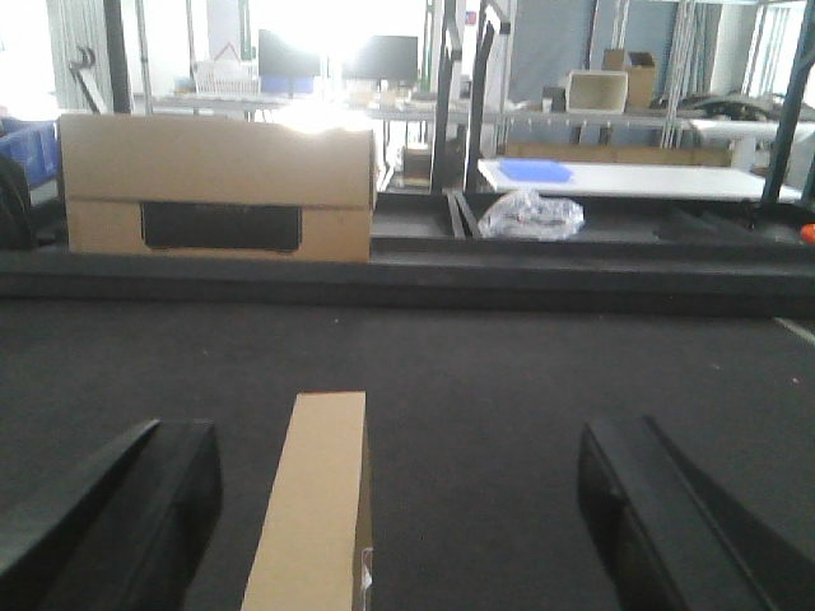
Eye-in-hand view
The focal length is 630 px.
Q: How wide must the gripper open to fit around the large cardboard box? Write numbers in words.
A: twenty-two centimetres
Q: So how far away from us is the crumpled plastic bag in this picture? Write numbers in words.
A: one hundred seventy-seven centimetres
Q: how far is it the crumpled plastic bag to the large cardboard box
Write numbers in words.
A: one hundred two centimetres
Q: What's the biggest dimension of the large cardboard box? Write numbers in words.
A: forty-seven centimetres
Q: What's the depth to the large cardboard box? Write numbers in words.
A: one hundred centimetres
